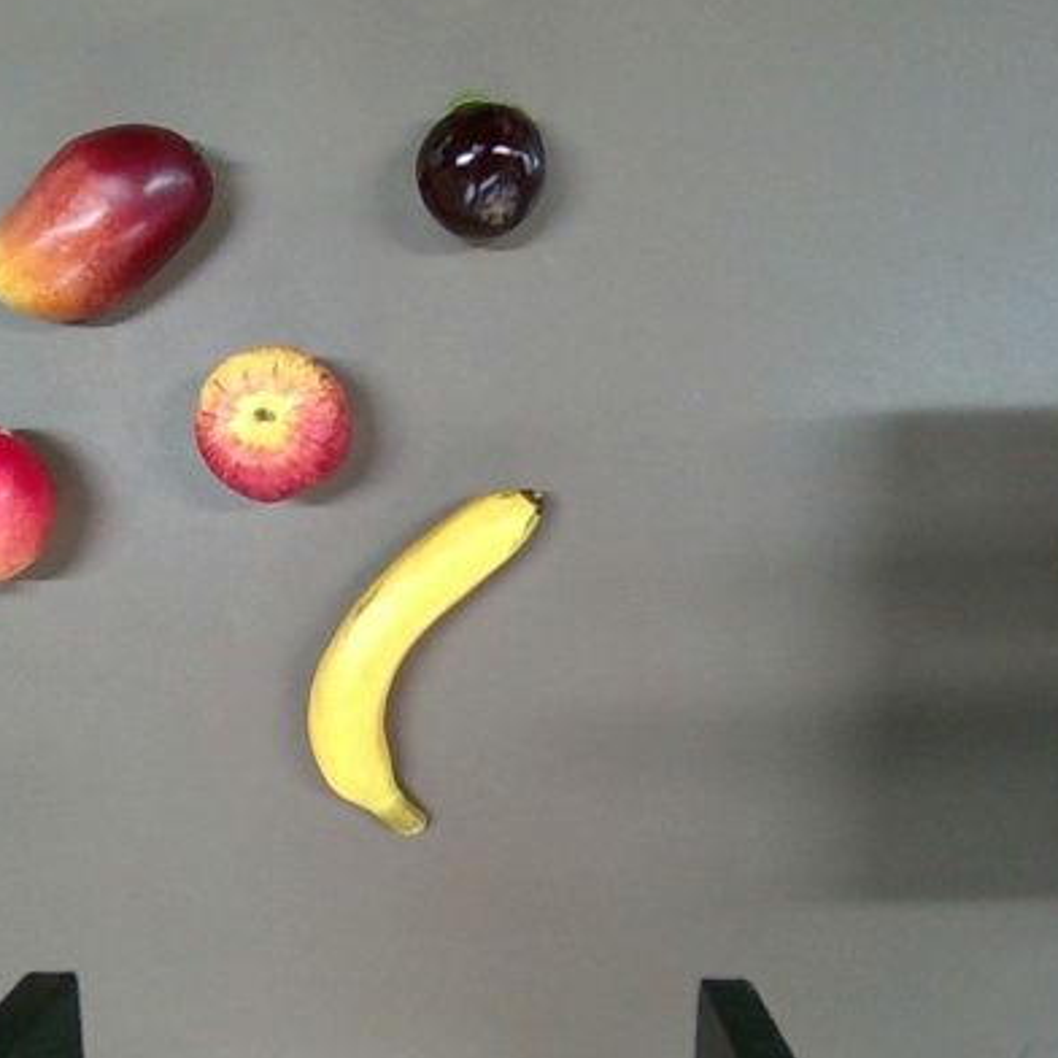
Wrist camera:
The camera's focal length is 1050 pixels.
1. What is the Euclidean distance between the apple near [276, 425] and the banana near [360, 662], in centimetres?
~12.3 centimetres
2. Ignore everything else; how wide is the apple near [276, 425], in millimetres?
Somewhere near 72 millimetres.
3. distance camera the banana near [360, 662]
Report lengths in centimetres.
About 52.3 centimetres from the camera.
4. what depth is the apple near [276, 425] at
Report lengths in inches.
Roughly 19.0 inches from the viewpoint.
